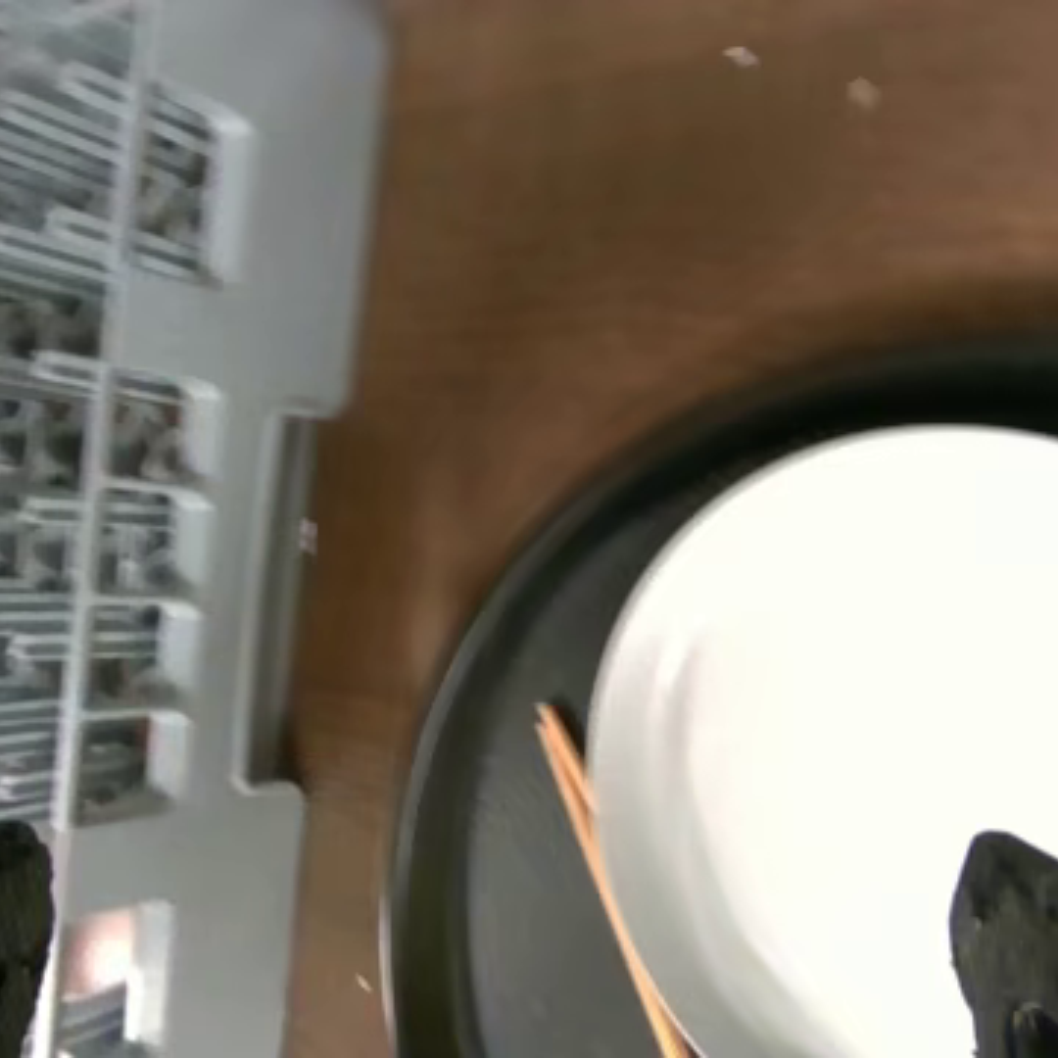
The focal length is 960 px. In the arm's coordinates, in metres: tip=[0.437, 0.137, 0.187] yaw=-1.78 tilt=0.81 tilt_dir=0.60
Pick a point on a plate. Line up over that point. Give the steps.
Plate: at (965, 636)
Going straight down, the gripper lands at: (939, 719)
Offset right in the picture ≈ 0.007 m
Offset up in the picture ≈ 0.021 m
Picture right, in the arm's axes = (cos(yaw), sin(yaw)) = (cos(-1.78), sin(-1.78)) = (-0.208, -0.978)
Picture up, in the arm's axes = (-sin(yaw), cos(yaw)) = (0.978, -0.208)
Move = offset right × picture right + offset up × picture up = 0.007 × (-0.208, -0.978) + 0.021 × (0.978, -0.208) = (0.019, -0.011) m
Target = tip + move = (0.437, 0.137) + (0.019, -0.011) = (0.456, 0.126) m
Length of the move = √(0.019² + (-0.011)²) = 0.022 m
Lined up before the move (within 0.02 m)? 0.022 ≥ 0.02, so no
